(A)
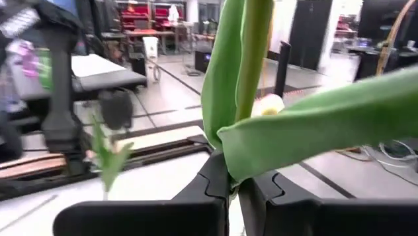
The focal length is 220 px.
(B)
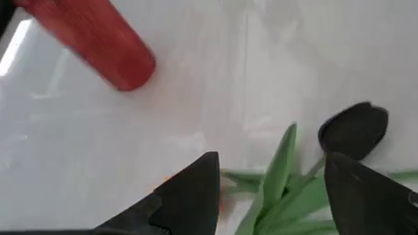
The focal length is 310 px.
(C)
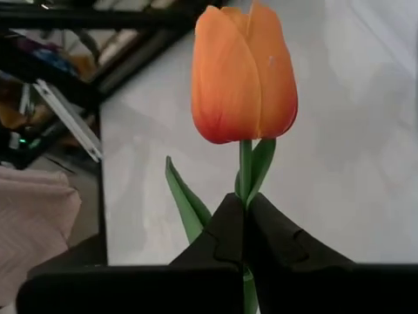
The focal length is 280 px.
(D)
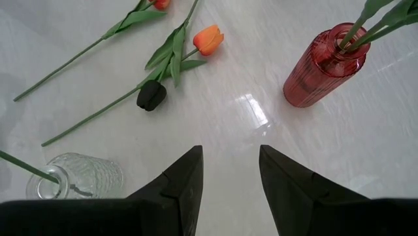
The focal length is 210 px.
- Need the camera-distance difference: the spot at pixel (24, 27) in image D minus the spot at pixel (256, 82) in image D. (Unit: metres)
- 0.065 m
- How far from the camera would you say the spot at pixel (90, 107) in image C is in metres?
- 0.508 m
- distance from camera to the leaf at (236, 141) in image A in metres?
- 0.072 m
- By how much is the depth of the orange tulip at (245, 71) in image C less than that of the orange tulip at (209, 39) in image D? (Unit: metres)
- 0.217 m
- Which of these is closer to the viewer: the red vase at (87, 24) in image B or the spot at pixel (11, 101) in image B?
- The red vase at (87, 24) in image B
